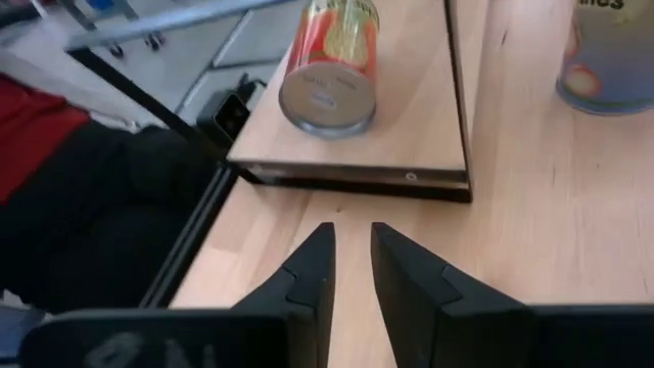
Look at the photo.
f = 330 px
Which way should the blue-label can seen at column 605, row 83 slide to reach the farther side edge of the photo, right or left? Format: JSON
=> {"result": "left"}
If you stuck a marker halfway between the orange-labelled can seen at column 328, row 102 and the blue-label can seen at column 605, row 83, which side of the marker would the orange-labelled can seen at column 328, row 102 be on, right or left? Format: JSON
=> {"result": "left"}
